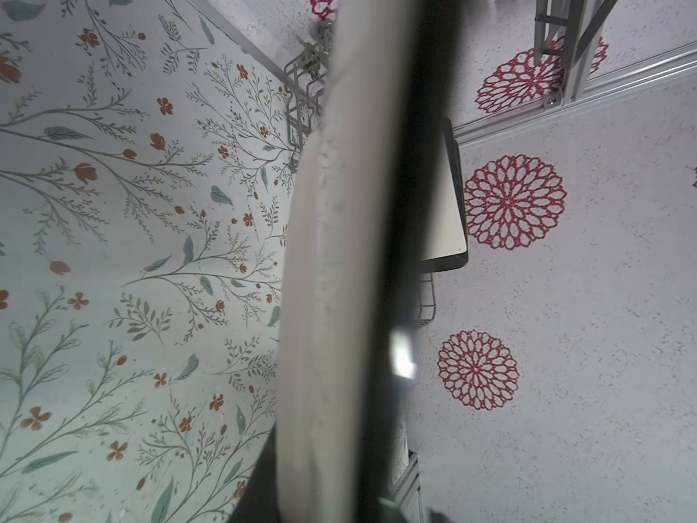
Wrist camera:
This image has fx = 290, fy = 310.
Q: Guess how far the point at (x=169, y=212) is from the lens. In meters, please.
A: approx. 0.274 meters
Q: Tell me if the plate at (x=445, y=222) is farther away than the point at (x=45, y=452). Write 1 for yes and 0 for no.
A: 1
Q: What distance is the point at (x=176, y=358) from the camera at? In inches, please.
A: approx. 10.5 inches
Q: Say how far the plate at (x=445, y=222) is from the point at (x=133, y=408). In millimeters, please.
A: approx. 373 millimeters
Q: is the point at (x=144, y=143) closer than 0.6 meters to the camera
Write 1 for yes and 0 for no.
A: 1
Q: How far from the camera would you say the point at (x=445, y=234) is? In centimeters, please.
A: approx. 38.4 centimeters
